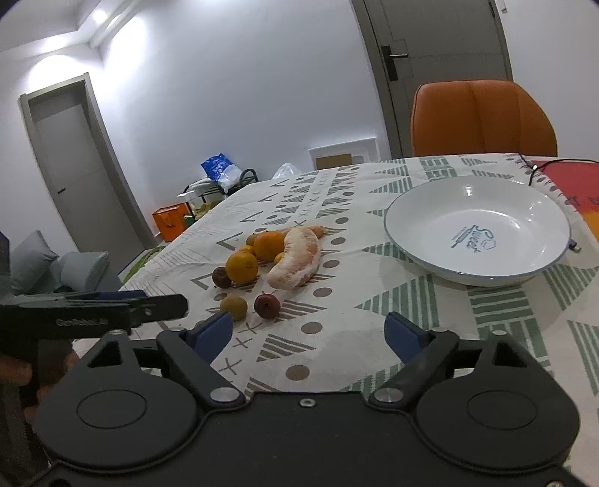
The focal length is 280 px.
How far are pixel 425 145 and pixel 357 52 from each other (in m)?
1.12

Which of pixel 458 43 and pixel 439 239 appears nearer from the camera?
pixel 439 239

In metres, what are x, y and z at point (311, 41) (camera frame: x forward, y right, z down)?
(1.377, 0.023, -1.264)

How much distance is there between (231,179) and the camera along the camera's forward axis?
1899mm

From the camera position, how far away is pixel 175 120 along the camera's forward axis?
194.7 centimetres

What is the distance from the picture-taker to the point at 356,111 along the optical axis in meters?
1.57

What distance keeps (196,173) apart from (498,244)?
2.33 meters

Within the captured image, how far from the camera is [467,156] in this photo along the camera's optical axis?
47.5 cm

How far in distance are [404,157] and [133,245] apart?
8.531 feet

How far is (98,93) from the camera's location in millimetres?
1812

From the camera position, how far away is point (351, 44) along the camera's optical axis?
1.32 meters

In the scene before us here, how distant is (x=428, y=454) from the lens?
0.04 m

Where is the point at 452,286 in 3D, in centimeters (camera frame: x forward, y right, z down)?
(22.4, 12.8, 3.5)

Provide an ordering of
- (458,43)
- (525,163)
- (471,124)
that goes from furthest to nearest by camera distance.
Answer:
1. (458,43)
2. (471,124)
3. (525,163)

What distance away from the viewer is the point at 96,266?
4.094 feet

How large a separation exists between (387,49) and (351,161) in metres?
0.77

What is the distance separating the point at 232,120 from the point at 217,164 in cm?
34.2

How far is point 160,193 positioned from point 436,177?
2642mm

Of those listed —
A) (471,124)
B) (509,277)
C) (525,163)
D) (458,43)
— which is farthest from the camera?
(458,43)

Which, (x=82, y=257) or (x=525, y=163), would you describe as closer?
(x=525, y=163)

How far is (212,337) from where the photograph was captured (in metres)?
0.11

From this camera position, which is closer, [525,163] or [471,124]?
[525,163]

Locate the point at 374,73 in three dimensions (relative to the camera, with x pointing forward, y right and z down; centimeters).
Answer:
(139.0, 39.4, -103.1)
